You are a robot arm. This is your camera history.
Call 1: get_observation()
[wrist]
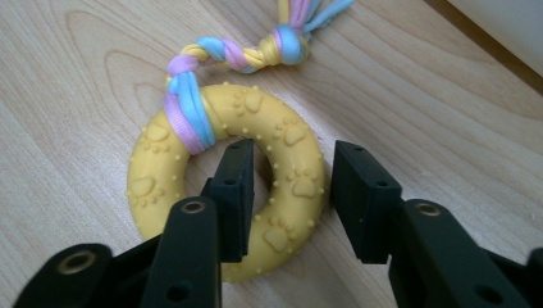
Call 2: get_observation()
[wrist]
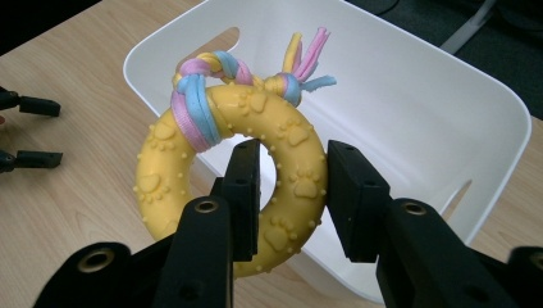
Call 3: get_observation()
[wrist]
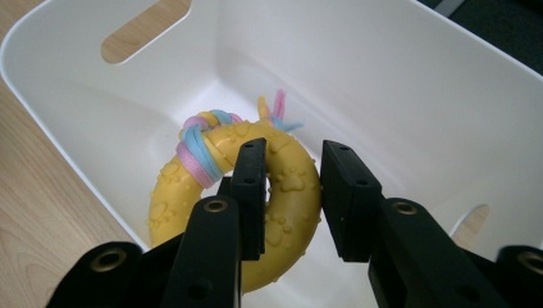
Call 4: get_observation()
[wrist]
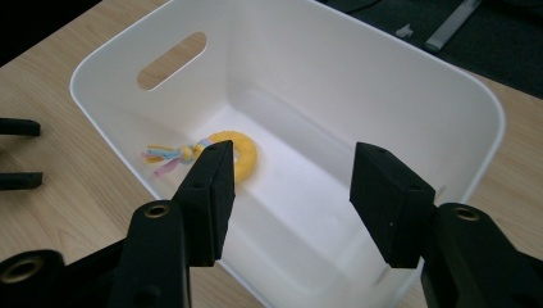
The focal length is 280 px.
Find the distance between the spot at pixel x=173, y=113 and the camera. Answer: I'd say 12.0 inches.
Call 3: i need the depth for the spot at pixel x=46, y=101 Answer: 6.5 inches.
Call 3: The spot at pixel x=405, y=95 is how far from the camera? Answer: Somewhere near 7.8 inches.
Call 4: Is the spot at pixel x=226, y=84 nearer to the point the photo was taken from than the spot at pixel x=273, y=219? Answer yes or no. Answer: No.
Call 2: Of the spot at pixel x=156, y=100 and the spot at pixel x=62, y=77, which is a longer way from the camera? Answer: The spot at pixel x=62, y=77 is more distant.
